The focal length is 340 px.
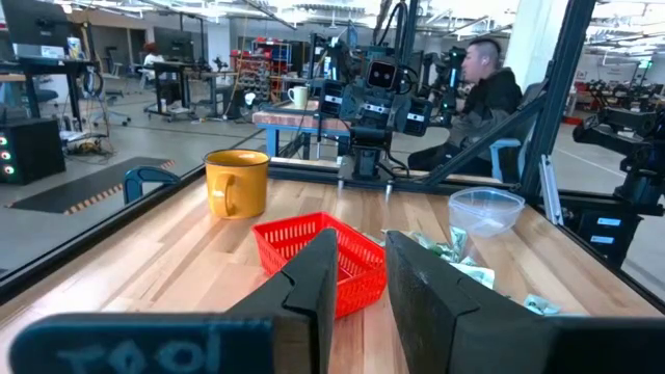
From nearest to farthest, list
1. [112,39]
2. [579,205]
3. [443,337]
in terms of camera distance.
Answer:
[443,337], [579,205], [112,39]

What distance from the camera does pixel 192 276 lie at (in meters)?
0.40

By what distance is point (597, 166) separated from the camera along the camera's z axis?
10.943 feet

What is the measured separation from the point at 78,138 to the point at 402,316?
13.137ft

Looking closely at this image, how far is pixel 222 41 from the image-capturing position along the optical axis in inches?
167.27

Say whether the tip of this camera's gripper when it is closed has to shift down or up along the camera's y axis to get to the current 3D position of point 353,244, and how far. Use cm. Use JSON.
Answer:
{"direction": "down", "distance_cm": 4.8}

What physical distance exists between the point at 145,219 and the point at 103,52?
15.705 ft

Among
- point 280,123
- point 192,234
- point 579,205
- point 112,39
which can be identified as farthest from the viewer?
point 112,39

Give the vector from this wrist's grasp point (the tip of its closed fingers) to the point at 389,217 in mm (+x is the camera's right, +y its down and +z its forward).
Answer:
(88, 30, 503)

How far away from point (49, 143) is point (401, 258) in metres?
3.58

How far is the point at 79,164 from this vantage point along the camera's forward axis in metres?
3.04

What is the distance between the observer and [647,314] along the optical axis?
1.294 ft

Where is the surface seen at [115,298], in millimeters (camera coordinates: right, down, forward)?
(-235, 116, 357)

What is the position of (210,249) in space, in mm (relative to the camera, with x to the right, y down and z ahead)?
(-171, 82, 462)

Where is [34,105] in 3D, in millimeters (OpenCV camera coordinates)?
(-2552, -722, 2833)

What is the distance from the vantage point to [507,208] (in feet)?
2.15

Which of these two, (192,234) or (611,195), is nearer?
(192,234)

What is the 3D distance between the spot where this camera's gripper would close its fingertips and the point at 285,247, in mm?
348

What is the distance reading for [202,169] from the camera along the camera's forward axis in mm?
740

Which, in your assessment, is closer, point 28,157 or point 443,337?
point 443,337

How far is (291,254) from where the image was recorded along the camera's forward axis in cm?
44.4

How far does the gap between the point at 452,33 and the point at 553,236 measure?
3597mm

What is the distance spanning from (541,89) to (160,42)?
4.58 m

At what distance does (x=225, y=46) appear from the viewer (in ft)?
14.00

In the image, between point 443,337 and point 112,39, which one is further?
point 112,39

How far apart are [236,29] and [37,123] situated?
2416 millimetres

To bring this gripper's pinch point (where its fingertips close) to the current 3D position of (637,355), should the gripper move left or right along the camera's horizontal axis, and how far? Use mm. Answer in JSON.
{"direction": "right", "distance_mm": 23}
